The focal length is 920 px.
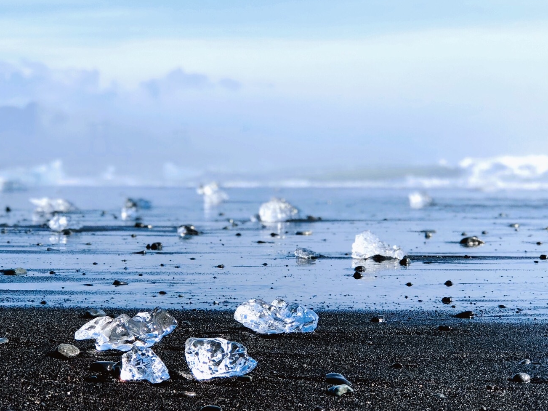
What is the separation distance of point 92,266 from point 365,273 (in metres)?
3.59

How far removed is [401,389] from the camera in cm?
525

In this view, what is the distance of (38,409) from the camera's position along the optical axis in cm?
459

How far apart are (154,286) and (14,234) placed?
29.4 feet

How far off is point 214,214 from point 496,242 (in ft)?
37.4

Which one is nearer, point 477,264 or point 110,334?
point 110,334

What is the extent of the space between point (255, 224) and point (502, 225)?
571 centimetres

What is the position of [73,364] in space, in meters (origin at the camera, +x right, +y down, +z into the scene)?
(-1.26, 1.00, 5.71)

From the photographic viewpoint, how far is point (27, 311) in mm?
7952

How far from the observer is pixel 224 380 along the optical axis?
536cm

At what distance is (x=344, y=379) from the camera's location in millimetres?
5373

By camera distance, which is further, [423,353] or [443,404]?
[423,353]

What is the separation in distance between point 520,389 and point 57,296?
17.2ft

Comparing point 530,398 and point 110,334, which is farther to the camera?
point 110,334

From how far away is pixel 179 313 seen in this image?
799 centimetres

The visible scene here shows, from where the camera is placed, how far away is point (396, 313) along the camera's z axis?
8.18m

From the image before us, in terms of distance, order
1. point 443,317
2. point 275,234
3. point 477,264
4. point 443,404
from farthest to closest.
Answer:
point 275,234 > point 477,264 > point 443,317 > point 443,404

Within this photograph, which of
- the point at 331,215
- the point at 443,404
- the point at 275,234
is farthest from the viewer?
the point at 331,215

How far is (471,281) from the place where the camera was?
424 inches

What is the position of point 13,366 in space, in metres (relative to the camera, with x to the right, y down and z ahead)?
(-1.61, 1.00, 5.59)

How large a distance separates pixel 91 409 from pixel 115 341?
61.8 inches

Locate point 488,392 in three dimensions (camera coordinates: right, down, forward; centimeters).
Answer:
(121, 106, 523)

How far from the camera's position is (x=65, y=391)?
4.98 metres
